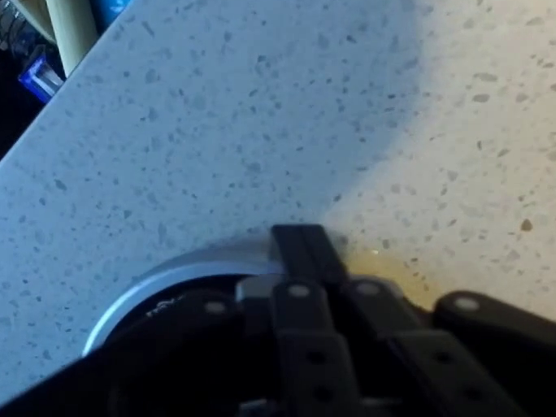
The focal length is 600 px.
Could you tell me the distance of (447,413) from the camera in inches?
3.52

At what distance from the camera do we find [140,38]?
22.1cm

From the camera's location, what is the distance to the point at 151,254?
0.250 meters

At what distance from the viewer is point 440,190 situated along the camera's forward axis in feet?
0.778

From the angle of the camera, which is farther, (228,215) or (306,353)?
(228,215)

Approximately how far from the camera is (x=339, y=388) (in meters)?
0.092

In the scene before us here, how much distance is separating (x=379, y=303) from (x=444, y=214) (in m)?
0.121

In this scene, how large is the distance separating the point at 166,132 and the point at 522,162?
0.132 m

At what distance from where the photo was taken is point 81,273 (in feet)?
0.834

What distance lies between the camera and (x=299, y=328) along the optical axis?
112mm

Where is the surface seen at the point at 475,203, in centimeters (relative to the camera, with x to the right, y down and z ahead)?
(7.3, -0.2, 23.8)

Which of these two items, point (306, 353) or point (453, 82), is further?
point (453, 82)

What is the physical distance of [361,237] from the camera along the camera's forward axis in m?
0.244

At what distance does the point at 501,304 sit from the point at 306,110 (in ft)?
0.390

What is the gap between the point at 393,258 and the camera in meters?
0.247

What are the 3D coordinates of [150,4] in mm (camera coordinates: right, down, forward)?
(-47, -76, 217)

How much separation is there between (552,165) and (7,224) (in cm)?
21.7

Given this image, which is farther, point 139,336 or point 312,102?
point 312,102

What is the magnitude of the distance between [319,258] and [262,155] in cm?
9.3

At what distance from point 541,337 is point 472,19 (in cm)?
13.4

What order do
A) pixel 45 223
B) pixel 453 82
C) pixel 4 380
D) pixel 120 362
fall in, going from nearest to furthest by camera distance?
pixel 120 362
pixel 453 82
pixel 45 223
pixel 4 380

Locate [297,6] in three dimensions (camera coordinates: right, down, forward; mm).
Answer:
(6, -72, 216)

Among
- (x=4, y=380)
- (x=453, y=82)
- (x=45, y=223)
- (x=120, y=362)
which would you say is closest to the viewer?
(x=120, y=362)
